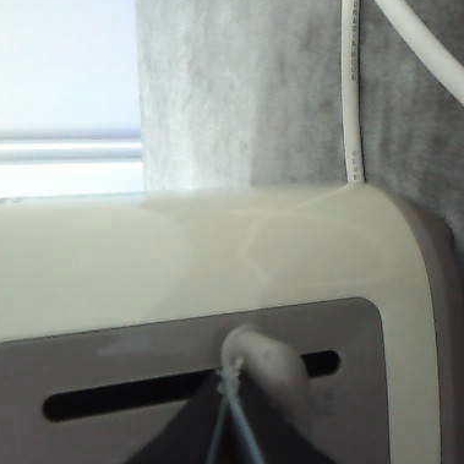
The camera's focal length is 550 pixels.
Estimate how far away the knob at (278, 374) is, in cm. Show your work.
Real span: about 3.1 cm
Opposite edges: (229, 331), (311, 403)
Span in the image = sqrt((311 - 229)^2 + (403 - 331)^2) = 109 px
Depth = focal length * real span / span in the image = 550 * 3.1 / 109 = 15.6 cm
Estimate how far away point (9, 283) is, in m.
0.149
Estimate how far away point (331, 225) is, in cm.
18.7
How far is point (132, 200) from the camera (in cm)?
18.5
